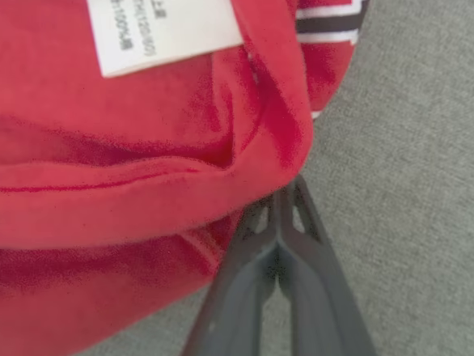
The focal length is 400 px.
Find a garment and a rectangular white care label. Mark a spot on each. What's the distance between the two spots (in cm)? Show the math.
Garment: at (81, 184), depth ≈ 7.9 cm
Rectangular white care label: at (162, 18), depth ≈ 8.8 cm
Difference in the image plane ≈ 3.8 cm
Depth difference = 8.8 - 7.9 = 0.9 cm
Distance = sqrt(difference in the image plane^2 + depth difference^2) = sqrt(3.8^2 + 0.9^2) = 3.9 cm
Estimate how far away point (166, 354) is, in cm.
9.9
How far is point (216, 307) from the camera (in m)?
0.063
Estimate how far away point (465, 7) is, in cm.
13.0
